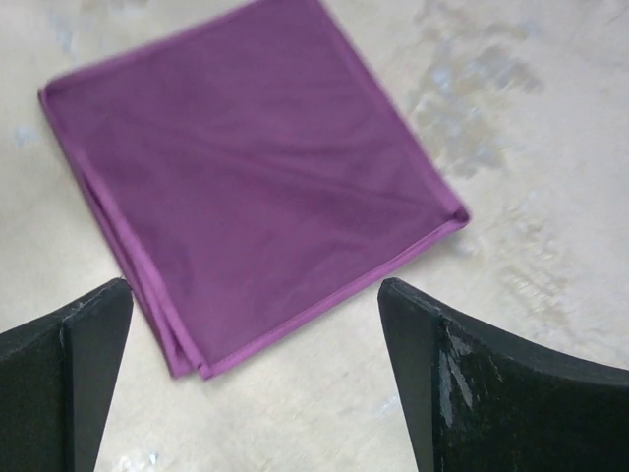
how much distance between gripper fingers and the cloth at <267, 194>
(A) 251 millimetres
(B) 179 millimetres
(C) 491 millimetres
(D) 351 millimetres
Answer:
B
